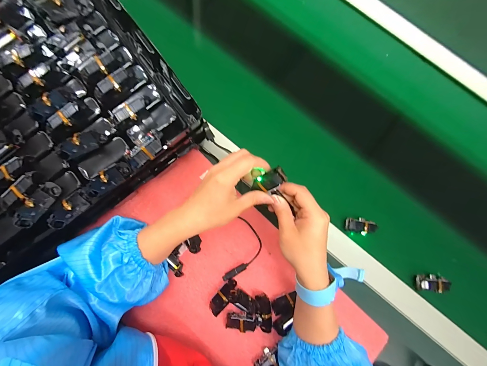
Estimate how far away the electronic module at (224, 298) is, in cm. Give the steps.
Endpoints: (236, 281), (211, 311)
Real size ~ 6.0 cm
Size in the image = sqrt((236 - 211)**2 + (311 - 281)**2) = 39 px
Focal length ~ 230 px
Depth = focal length * real size / size in the image = 230 * 6.0 / 39 = 35.4 cm
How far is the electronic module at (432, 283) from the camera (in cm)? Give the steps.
Endpoints: (414, 280), (451, 284)
Real size ~ 6.3 cm
Size in the image = sqrt((451 - 414)**2 + (284 - 280)**2) = 37 px
Depth = focal length * real size / size in the image = 230 * 6.3 / 37 = 39.2 cm
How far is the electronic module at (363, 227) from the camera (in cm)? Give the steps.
Endpoints: (344, 221), (377, 229)
Real size ~ 5.7 cm
Size in the image = sqrt((377 - 344)**2 + (229 - 221)**2) = 34 px
Depth = focal length * real size / size in the image = 230 * 5.7 / 34 = 38.6 cm
